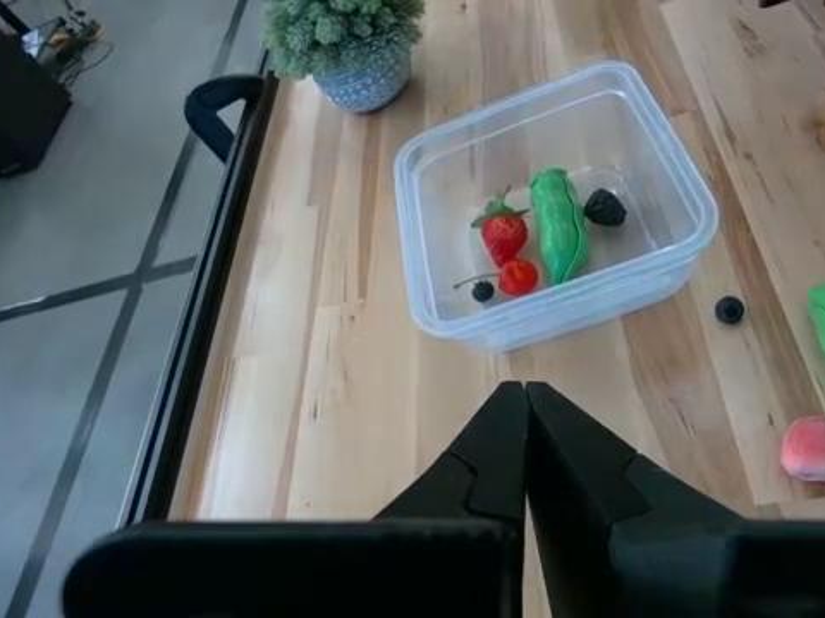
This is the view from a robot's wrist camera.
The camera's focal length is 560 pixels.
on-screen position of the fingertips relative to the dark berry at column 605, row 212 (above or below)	below
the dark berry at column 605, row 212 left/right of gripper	right
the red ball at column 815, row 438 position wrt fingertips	right by 14.0 cm; down by 8.3 cm; forward by 11.9 cm
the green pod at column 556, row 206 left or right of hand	right
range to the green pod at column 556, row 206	35.8 cm
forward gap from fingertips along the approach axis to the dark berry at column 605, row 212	26.4 cm
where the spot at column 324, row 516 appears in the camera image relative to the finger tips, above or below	below
